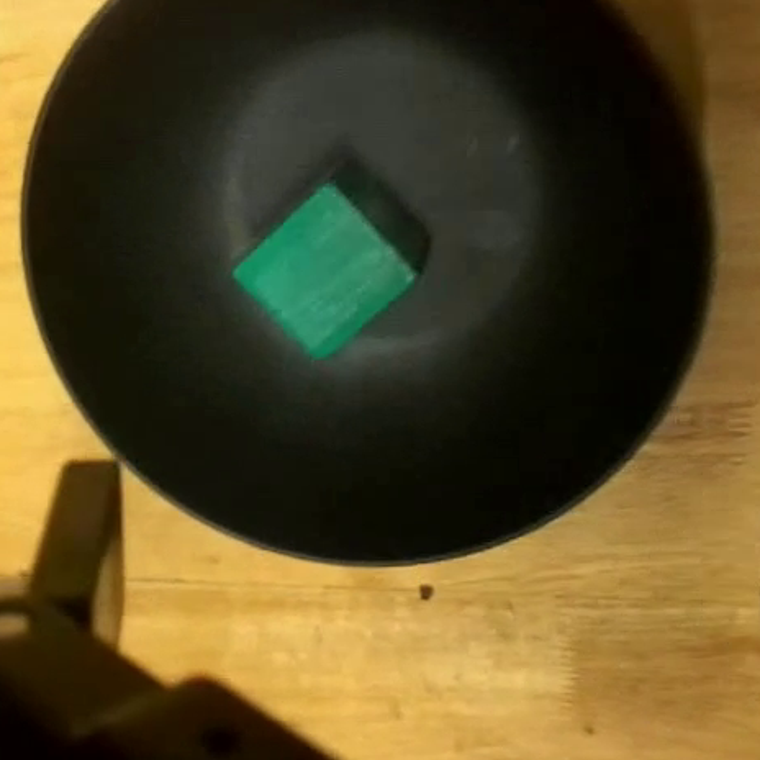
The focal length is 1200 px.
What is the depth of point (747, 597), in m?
0.382
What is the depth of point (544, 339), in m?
0.348
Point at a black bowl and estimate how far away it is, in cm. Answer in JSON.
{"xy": [559, 397], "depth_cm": 33.9}
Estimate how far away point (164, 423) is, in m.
0.353
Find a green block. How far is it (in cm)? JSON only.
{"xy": [328, 271], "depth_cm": 34.3}
